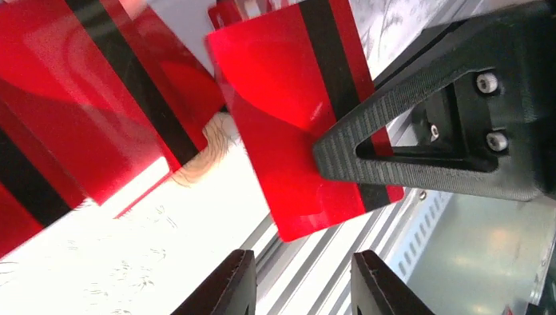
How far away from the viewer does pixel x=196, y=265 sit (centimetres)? about 18 cm
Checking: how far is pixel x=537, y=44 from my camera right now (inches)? about 4 in
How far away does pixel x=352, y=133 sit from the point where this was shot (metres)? about 0.12 m
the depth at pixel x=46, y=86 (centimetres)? about 13 cm
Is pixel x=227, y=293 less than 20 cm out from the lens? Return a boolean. true
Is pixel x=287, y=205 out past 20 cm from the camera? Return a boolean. false
